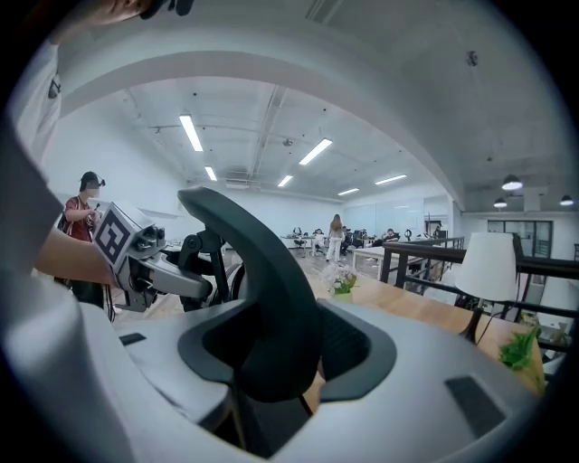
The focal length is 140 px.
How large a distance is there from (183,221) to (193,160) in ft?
8.74

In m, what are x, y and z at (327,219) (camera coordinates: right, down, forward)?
(1.855, -0.564, 6.490)

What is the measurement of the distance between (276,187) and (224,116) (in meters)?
3.77

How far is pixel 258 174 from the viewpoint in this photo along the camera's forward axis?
548.6cm

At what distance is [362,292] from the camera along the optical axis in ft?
2.27

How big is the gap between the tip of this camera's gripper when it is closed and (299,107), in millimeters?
3348

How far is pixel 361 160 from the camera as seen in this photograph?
4.16 m

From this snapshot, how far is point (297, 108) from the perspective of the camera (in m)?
2.27

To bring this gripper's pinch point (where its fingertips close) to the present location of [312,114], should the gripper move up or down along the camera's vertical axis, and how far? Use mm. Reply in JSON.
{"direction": "up", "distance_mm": 2596}

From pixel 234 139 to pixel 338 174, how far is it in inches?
168.62

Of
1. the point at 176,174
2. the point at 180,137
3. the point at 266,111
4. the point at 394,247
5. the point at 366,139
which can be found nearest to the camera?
the point at 394,247

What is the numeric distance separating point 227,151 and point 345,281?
4.59 meters

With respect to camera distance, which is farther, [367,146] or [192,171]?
[192,171]

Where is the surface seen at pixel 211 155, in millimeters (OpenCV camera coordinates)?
(-2473, -2415, 3665)

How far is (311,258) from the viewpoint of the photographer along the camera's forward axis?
4816mm

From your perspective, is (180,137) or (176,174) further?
(176,174)

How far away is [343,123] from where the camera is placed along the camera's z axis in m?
2.59

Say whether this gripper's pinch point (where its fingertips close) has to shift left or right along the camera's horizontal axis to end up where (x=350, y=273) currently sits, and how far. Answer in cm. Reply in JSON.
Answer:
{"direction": "right", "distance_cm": 27.9}

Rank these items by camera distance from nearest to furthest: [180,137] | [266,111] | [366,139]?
[266,111], [180,137], [366,139]

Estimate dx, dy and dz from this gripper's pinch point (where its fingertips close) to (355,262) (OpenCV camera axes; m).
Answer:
(1.176, 0.512, 2.135)

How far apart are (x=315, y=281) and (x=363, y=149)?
4426 mm

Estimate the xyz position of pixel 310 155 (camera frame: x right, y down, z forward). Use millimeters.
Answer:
(499, -1742, 2872)

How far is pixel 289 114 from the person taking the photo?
2426 millimetres

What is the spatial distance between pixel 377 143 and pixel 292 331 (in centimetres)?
469.6

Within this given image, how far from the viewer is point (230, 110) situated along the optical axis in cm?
206.8

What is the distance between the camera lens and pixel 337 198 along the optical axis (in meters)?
6.39

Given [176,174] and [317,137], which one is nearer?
[317,137]
